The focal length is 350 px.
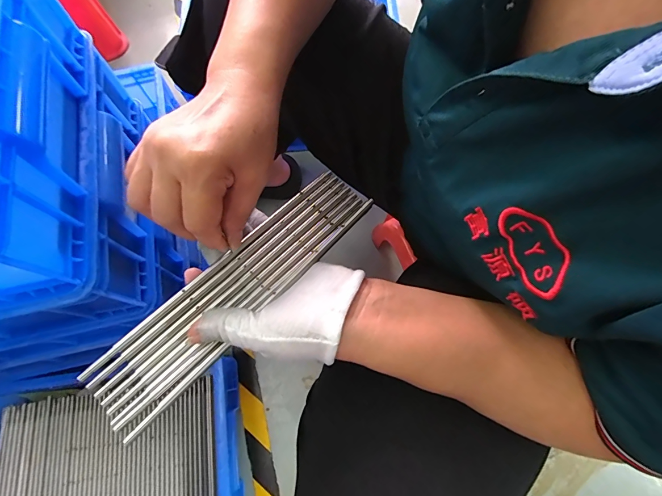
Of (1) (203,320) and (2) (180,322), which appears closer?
(1) (203,320)

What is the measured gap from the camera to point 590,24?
0.143 m

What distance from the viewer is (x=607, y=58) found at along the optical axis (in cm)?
11.8

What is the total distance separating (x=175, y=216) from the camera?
9.43 inches

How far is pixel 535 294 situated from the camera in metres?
0.182

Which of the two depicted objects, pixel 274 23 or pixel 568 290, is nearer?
pixel 568 290

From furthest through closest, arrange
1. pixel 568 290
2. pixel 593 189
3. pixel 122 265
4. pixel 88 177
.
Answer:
pixel 122 265
pixel 88 177
pixel 568 290
pixel 593 189

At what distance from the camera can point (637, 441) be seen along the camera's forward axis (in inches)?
7.93

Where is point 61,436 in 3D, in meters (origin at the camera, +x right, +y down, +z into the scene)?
(-0.455, 0.318, 0.595)

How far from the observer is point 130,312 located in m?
0.390

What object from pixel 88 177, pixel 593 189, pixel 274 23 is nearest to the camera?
pixel 593 189

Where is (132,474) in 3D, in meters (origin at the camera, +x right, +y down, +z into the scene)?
(-0.328, 0.374, 0.584)

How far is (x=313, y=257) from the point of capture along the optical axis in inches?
11.40

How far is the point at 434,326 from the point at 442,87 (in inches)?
6.16

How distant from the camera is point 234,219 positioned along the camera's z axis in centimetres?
26.3

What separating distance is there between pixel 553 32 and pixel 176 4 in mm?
1113

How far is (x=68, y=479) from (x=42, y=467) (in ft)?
0.155

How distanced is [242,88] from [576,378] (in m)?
0.294

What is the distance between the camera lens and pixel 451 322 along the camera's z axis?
245 millimetres

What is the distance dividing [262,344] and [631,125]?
21.4cm

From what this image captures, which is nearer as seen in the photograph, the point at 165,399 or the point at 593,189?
the point at 593,189

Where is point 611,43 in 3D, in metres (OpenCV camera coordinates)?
(0.094, -0.069, 0.118)

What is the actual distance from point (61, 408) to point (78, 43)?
0.586 metres
